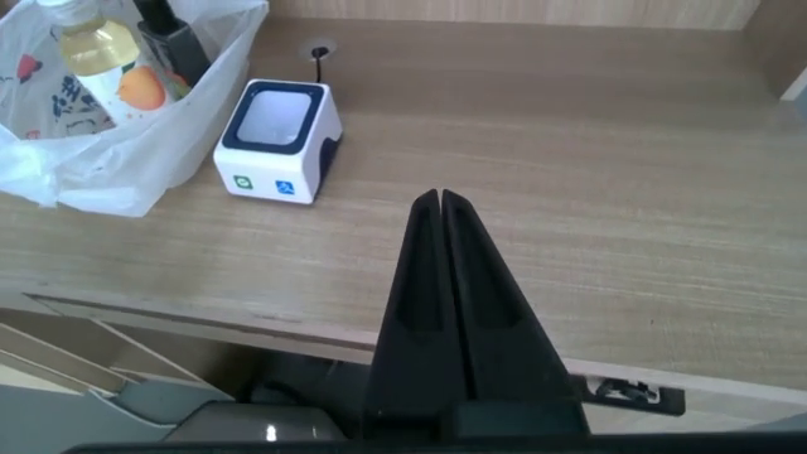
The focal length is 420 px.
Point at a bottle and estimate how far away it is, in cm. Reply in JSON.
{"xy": [116, 71], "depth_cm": 38.1}
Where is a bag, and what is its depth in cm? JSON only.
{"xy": [85, 164], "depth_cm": 33.4}
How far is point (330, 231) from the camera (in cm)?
40.8
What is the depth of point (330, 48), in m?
0.59
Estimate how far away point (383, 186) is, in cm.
43.8
